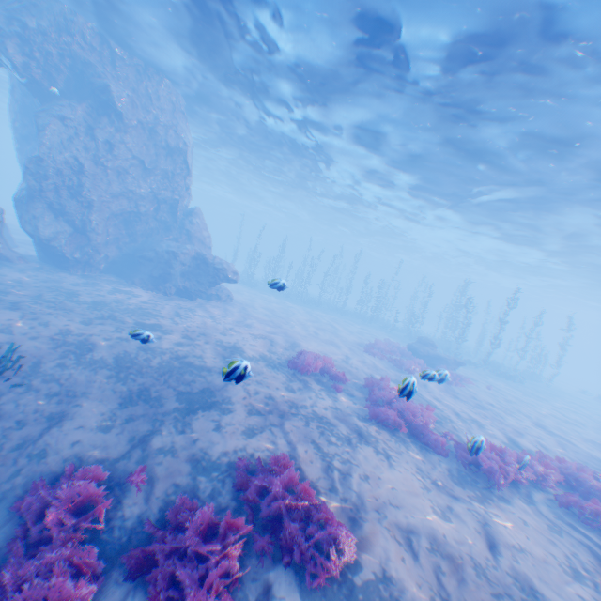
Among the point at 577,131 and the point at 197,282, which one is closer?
the point at 577,131

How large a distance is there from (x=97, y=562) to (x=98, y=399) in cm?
398

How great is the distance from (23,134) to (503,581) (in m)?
29.9

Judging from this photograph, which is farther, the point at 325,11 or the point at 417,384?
the point at 417,384

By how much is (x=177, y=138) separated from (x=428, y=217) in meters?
23.8

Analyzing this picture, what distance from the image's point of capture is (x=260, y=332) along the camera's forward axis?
53.5 feet

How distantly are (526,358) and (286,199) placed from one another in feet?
199

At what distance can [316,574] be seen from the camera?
4.47 meters

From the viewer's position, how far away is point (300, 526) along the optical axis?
494cm

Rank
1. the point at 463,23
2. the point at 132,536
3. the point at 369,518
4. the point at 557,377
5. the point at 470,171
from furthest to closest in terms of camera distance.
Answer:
the point at 557,377 → the point at 470,171 → the point at 463,23 → the point at 369,518 → the point at 132,536

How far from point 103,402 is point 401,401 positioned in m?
9.09

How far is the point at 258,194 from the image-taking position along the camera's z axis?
47.0 meters

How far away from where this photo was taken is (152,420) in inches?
283

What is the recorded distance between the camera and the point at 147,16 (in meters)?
13.6

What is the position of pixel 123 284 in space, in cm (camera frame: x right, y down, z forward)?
(-1030, -96, 1748)

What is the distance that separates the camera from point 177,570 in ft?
13.6

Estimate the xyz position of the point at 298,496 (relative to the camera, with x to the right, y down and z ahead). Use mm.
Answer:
(-43, 3561, 5465)

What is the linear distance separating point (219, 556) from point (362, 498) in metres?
3.05

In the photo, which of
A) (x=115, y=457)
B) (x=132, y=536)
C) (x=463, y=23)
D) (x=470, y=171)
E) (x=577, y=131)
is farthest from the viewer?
(x=470, y=171)

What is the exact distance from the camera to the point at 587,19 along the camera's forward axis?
8102 mm

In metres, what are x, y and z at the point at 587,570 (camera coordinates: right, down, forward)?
(5.79, 5.45, 6.07)

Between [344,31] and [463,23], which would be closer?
[463,23]

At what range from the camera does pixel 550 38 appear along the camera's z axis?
8.92 meters
